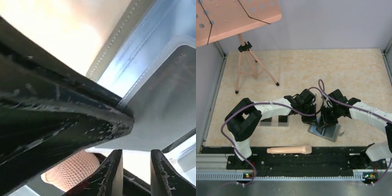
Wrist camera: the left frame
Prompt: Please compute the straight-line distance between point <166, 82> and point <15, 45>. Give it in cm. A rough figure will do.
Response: They're about 8 centimeters apart.

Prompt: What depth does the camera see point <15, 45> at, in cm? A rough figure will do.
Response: I'd say 10 centimeters.

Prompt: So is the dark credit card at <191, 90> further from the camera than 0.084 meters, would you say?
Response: Yes

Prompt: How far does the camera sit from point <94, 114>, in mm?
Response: Approximately 117 millimeters.

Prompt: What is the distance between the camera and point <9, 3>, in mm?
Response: Roughly 221 millimeters.

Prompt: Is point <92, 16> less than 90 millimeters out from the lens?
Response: No

